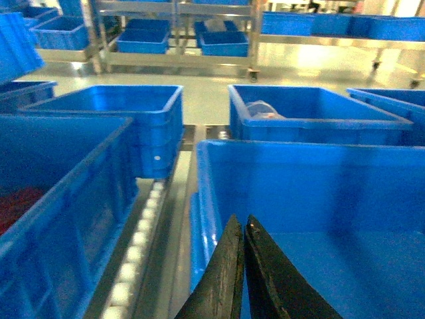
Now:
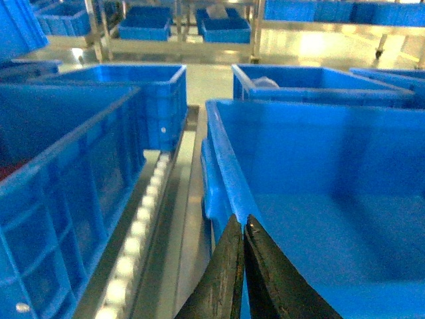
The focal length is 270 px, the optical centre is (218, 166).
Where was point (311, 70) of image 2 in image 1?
[308, 90]
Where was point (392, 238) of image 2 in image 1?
[391, 284]
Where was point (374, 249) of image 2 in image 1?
[373, 297]
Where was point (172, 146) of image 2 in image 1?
[167, 173]
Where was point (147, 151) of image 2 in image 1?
[140, 179]
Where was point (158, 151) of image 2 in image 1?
[151, 179]
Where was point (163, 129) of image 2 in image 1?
[157, 158]
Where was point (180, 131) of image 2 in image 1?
[175, 155]
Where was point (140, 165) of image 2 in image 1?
[132, 196]
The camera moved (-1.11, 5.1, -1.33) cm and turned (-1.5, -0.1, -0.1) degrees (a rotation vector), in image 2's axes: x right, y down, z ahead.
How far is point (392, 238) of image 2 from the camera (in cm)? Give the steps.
Same point in image 1: (391, 284)
Lens distortion: small
Corrected for the turn = (391, 284) rotated by (1.5, 0.1, 0.1) degrees = (390, 276)
Shift in y = 276 - 238 = 38 px
Pixels from centre = 276 - 166 = 110 px
Depth = (focal length · move down - pixels from centre · move ahead) / shift = (270 · 5.1 - 110 · (-1.33)) / 38 = (1377 - (-146.3)) / 38 = 1523.3 / 38 = 40.1 cm
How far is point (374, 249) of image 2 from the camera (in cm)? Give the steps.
Same point in image 1: (373, 297)
Lens distortion: small
Corrected for the turn = (373, 297) rotated by (1.5, 0.1, 0.1) degrees = (372, 289)
Shift in y = 289 - 249 = 40 px
Pixels from centre = 289 - 166 = 123 px
Depth = (focal length · move down - pixels from centre · move ahead) / shift = (270 · 5.1 - 123 · (-1.33)) / 40 = (1377 - (-163.59)) / 40 = 1540.59 / 40 = 38.5 cm
